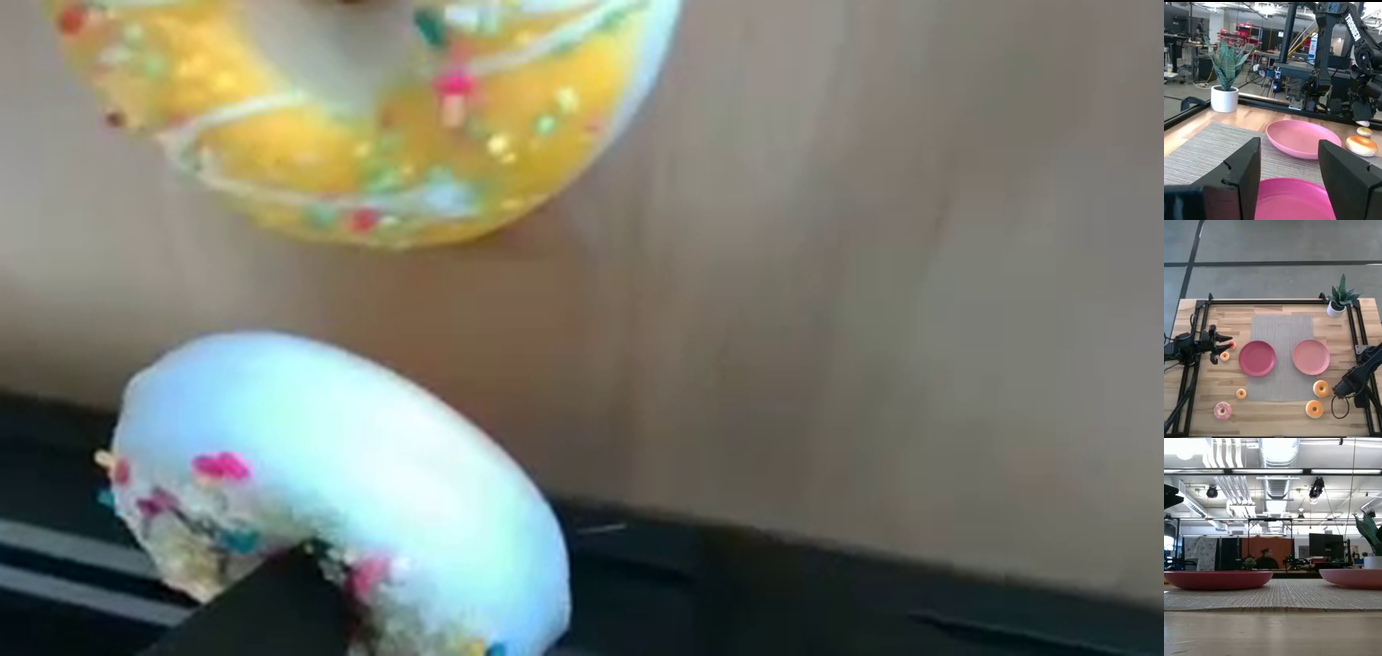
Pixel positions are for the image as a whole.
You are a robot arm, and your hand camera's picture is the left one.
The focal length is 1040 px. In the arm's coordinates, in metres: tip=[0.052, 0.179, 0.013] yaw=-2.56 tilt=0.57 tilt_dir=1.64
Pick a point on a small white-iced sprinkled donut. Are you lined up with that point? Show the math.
Small white-iced sprinkled donut: at (338, 517)
Spot straight below the gripper: (540, 589)
Error right in the picture ≈ -0.019 m
Error up in the picture ≈ 0.015 m
Picture right, in the arm's axes = (cos(yaw), sin(yaw)) = (cos(-2.56), sin(-2.56)) = (-0.836, -0.549)
Picture up, in the arm's axes = (-sin(yaw), cos(yaw)) = (0.549, -0.836)
Move = error right × picture right + error up × picture up = -0.019 × (-0.836, -0.549) + 0.015 × (0.549, -0.836) = (0.024, -0.002) m
Goal = tip + move = (0.052, 0.179) + (0.024, -0.002) = (0.076, 0.177) m
Length of the move = √(0.024² + (-0.002)²) = 0.024 m
Lined up (within 0.02 m)? 0.024 ≥ 0.02, so no
